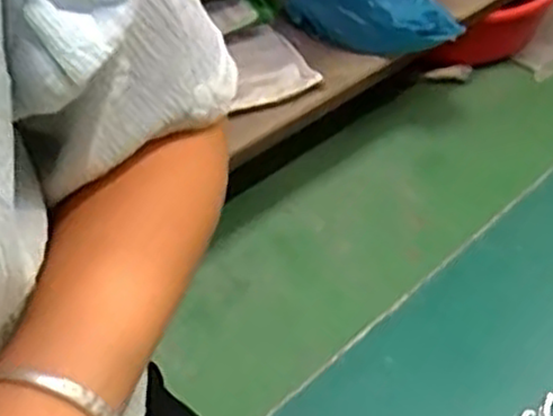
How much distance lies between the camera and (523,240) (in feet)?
1.227

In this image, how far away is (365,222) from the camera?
54.09 inches

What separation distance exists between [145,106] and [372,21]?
1.006 m

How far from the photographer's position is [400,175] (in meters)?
1.433

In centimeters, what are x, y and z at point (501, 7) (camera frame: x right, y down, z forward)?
(43.7, -38.9, 151.1)

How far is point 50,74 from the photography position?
254 mm

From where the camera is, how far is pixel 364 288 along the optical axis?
4.203 feet

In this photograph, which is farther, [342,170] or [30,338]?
[342,170]

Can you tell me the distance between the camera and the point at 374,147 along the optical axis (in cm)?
146.7

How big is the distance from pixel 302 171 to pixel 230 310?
0.328 metres

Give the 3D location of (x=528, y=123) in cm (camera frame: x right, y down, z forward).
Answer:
(48.0, -16.1, 148.3)

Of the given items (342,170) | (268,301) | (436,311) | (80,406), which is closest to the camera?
(80,406)

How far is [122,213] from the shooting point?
0.332 meters

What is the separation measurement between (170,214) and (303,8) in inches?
41.22

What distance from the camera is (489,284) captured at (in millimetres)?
360

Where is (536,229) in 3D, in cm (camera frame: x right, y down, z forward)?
(12.6, 1.0, 37.9)

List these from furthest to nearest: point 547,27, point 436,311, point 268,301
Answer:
point 547,27
point 268,301
point 436,311

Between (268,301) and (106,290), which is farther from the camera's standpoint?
(268,301)

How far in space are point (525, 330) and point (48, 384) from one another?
195 millimetres

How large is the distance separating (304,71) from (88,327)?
990mm

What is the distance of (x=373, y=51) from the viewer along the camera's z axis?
1.299m

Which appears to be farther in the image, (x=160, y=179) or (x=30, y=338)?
(x=160, y=179)

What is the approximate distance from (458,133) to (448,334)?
3.851 ft
